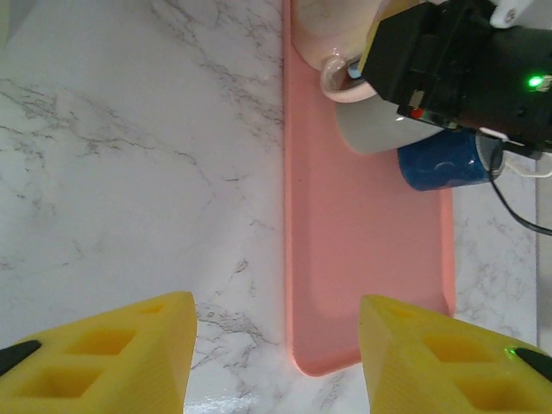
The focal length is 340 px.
### how much further back is the surface at <383, 292> compared to the surface at <243, 47>
Use mm. Number only.
83

### how much further back is the surface at <366, 270> compared to the surface at <339, 59>
Use mm. Number only.
58

### How far apart are the surface at <383, 292> and the surface at <232, 160> in real space, point to point, in mm? Number only.
225

### Estimate the true distance between the surface at <339, 59> and the surface at <301, 187>. Use mm. Number only.
120

### Straight-line distance, the surface at <243, 47> to the surface at <366, 270>, in mm? Number only.
250

### Would the surface at <331, 84> be more than 200 millimeters from the camera in this shot? (yes/no)
yes

### Looking at this photo, what's the depth of the surface at <301, 187>, in mm? Number only.
313

### From the camera, how far is the surface at <232, 160>, in mm? Number only.
277

